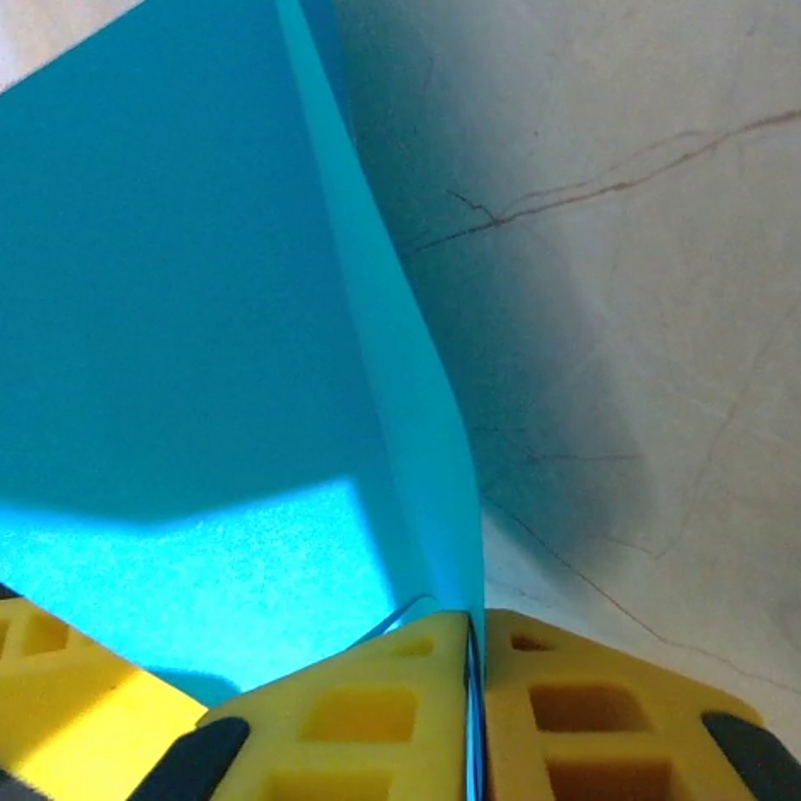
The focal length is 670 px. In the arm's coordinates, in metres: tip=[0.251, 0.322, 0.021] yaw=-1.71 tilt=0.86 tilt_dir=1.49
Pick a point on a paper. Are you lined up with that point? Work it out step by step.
Paper: pixel (198, 443)
Where the gripper would land, going straight down: (524, 609)
Error right in the image ≈ -0.036 m
Error up in the image ≈ 0.025 m
Image right, in the arm's axes = (cos(yaw), sin(yaw)) = (cos(-1.71), sin(-1.71)) = (-0.139, -0.990)
Image up, in the arm's axes = (-sin(yaw), cos(yaw)) = (0.990, -0.139)
Move = error right * image right + error up * image up = -0.036 * (-0.139, -0.990) + 0.025 * (0.990, -0.139) = (0.030, 0.032) m
New position = tip + move = (0.251, 0.322) + (0.030, 0.032) = (0.281, 0.354) m
Length of the move = sqrt(0.030^2 + 0.032^2) = 0.044 m
Lined up (within 0.02 m)? 0.044 >= 0.02, so no
